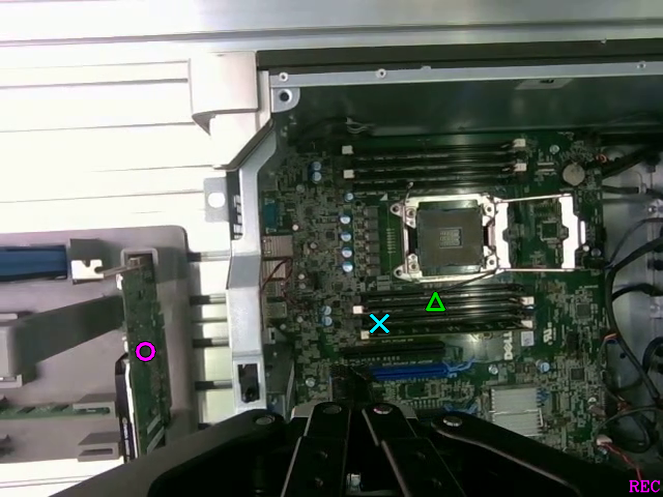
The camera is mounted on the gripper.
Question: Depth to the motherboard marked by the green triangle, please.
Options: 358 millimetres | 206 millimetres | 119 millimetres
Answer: 358 millimetres

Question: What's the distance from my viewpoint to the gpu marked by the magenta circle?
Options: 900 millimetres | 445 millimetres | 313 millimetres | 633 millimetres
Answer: 313 millimetres

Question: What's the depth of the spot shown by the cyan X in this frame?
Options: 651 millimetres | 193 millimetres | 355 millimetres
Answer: 355 millimetres

